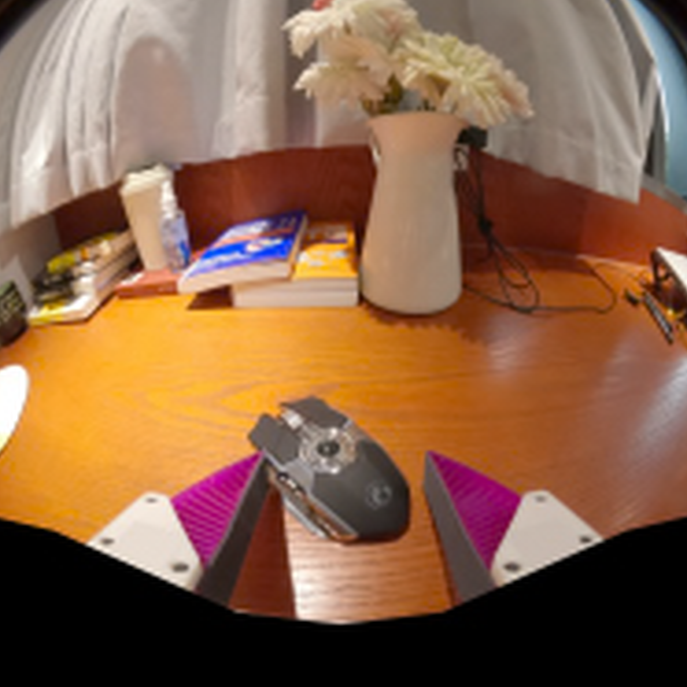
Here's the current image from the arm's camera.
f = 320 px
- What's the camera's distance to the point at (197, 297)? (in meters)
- roughly 0.414 meters
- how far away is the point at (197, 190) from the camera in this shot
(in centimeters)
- roughly 47.9 centimeters
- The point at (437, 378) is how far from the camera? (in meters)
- roughly 0.278 meters
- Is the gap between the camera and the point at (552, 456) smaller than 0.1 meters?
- no
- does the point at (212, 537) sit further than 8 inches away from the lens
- no
